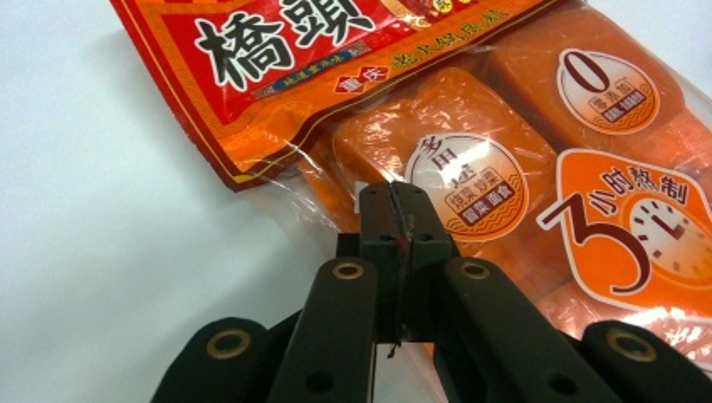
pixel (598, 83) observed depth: 4.2 inches.
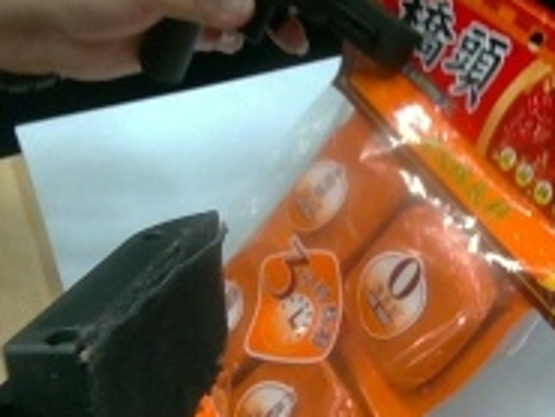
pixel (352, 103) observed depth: 12.5 inches.
